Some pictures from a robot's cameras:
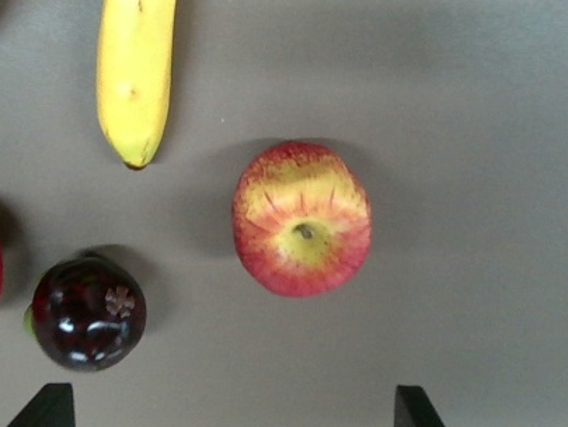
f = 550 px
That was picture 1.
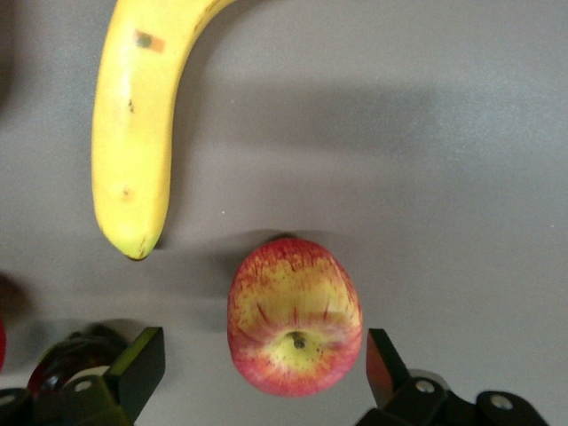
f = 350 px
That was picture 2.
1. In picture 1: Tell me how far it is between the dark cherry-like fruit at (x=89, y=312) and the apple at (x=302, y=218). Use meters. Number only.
0.119
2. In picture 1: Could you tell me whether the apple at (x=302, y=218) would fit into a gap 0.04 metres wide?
No.
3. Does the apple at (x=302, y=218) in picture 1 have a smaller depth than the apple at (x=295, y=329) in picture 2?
No.
